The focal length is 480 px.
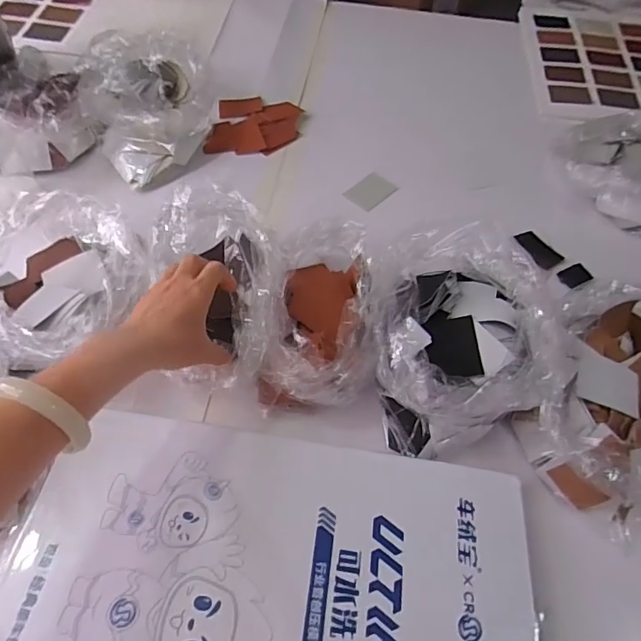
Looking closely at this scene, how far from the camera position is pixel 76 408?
0.31 m

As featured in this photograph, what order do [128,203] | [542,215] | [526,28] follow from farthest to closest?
1. [526,28]
2. [542,215]
3. [128,203]

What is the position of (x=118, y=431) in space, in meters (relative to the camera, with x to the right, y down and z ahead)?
(-0.184, 0.101, 0.438)

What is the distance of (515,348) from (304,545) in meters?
0.26

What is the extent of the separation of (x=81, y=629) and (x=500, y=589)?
320mm

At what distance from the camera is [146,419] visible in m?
0.45

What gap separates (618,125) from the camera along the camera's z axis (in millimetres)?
723

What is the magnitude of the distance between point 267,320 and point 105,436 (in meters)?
0.18

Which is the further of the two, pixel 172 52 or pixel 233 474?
pixel 172 52

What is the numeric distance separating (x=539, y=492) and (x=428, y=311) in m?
0.20

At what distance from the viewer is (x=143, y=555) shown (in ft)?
1.25

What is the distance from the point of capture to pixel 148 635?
35.4 cm

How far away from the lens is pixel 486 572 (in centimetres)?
39.1

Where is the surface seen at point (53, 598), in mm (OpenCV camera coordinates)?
(-200, 208, 360)

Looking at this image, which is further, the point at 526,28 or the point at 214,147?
the point at 526,28

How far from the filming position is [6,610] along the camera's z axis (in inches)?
13.82

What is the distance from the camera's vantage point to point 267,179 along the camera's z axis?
2.287ft

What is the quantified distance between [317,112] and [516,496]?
24.16 inches

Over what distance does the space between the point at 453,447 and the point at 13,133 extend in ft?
2.05

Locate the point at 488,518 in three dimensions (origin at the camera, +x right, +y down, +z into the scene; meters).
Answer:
(0.145, 0.170, 0.414)

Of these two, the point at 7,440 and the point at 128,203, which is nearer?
the point at 7,440

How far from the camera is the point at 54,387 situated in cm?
30.2

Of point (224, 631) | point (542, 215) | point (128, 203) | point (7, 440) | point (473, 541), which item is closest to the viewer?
point (7, 440)
